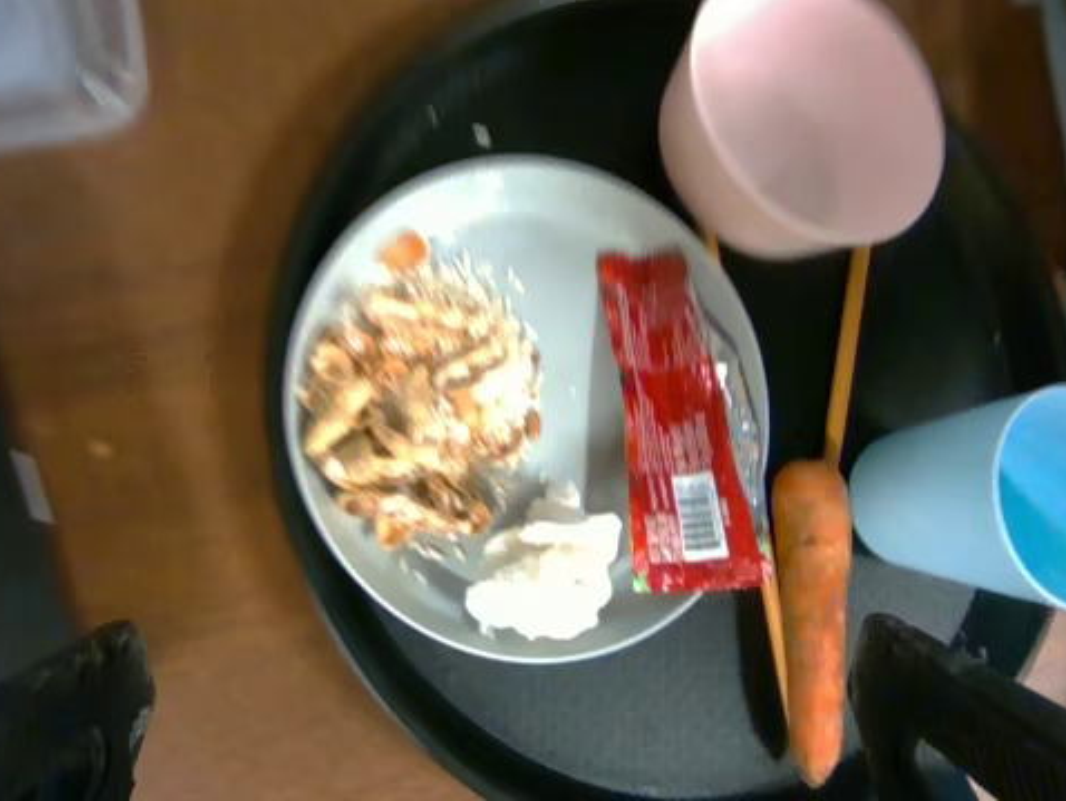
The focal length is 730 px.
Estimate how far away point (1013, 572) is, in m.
0.240
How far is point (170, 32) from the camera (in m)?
0.276
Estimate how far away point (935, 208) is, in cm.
35.6
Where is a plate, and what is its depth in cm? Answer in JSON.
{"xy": [531, 210], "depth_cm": 29.3}
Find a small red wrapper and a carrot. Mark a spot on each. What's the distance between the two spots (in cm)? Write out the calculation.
Small red wrapper: at (690, 512), depth ~ 27.8 cm
Carrot: at (808, 503), depth ~ 28.7 cm
Gap across the image ~ 5.0 cm
Depth gap = 28.7 - 27.8 = 0.9 cm
Straight-line distance = sqrt(gap across the image**2 + depth gap**2) = sqrt(5.0**2 + 0.9**2) = 5.1 cm
